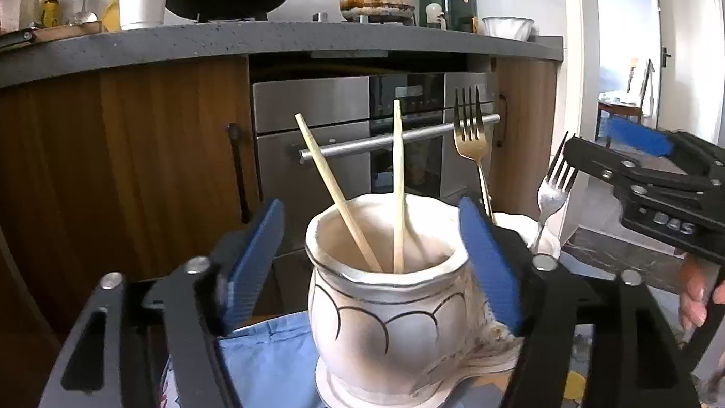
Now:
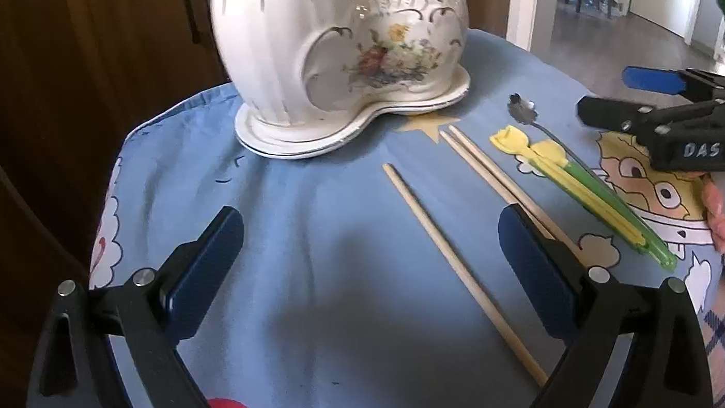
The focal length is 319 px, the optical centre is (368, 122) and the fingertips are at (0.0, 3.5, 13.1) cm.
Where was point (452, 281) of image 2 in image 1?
out of view
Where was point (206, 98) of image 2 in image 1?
[272, 327]
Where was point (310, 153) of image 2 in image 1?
out of view
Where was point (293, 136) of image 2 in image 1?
out of view
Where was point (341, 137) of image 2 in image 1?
out of view
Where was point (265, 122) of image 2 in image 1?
[353, 393]
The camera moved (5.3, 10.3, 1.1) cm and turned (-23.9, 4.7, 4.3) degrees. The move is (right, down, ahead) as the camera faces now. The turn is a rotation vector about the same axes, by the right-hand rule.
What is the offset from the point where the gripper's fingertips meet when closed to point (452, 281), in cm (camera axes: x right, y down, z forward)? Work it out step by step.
Match in image 1: out of view, so can't triangulate
Estimated depth ≈ 13.5 cm
Right of the camera ≈ 4.0 cm
Down from the camera ≈ 7.6 cm
Offset = (right, down, depth) - fingertips = (4.0, 7.6, 13.5) - (0.0, 3.5, 13.1) = (4.0, 4.1, 0.4) cm
Would closing now pinch that exact spot? no
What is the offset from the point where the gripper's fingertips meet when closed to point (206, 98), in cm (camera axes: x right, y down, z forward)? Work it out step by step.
Match in image 1: (272, 327)
Lens distortion: too large to triangulate
Estimated depth ≈ 26.7 cm
Right of the camera ≈ -14.9 cm
Down from the camera ≈ -2.2 cm
Offset = (right, down, depth) - fingertips = (-14.9, -2.2, 26.7) - (0.0, 3.5, 13.1) = (-14.9, -5.7, 13.6) cm
Would closing now pinch that exact spot? no
